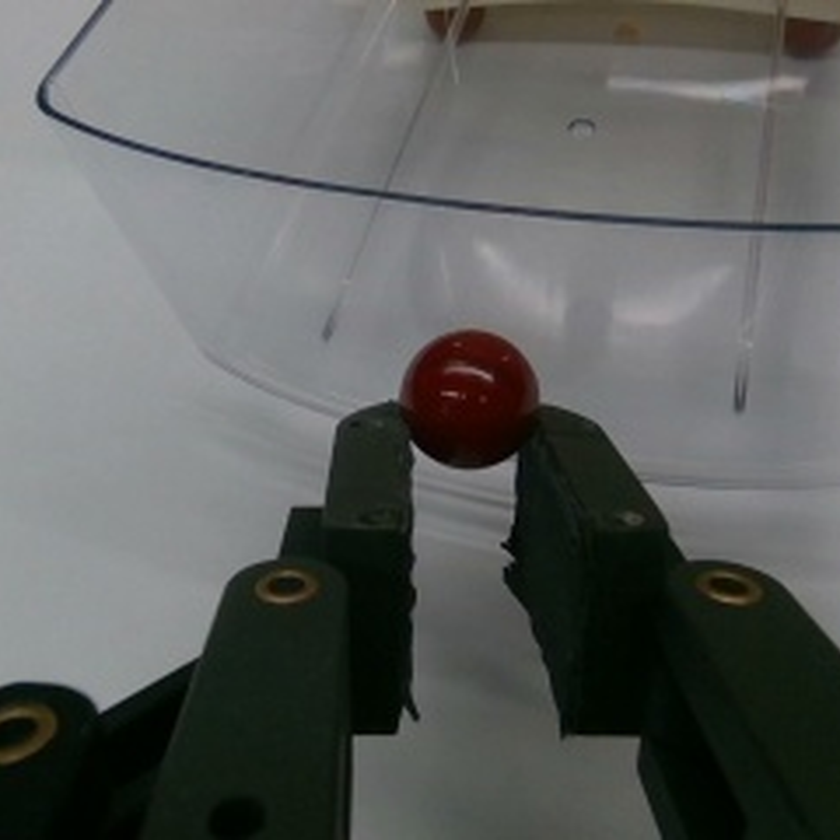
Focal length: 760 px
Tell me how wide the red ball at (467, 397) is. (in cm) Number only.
1.7

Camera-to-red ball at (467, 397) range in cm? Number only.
9.2

